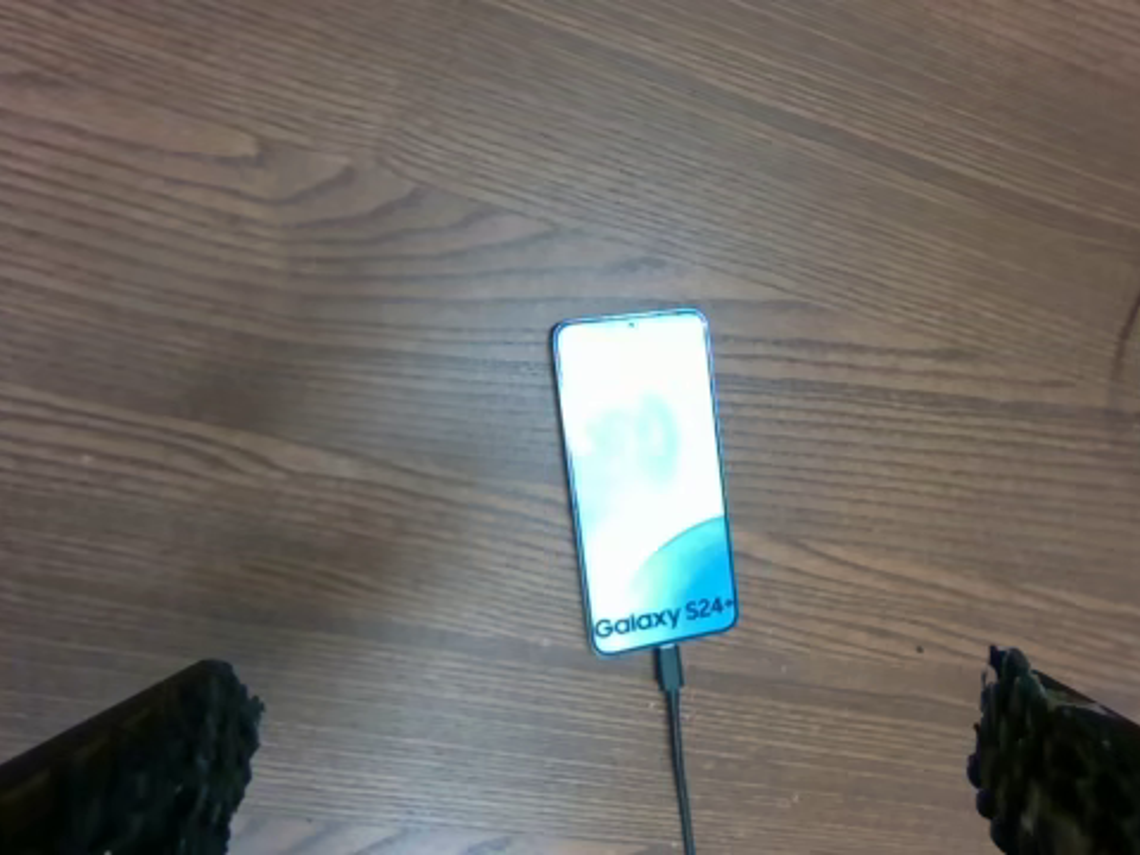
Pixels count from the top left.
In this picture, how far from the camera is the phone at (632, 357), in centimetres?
roughly 36.0 centimetres
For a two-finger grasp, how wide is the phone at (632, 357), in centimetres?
roughly 7.5 centimetres
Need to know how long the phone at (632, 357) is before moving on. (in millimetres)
roughly 155 millimetres
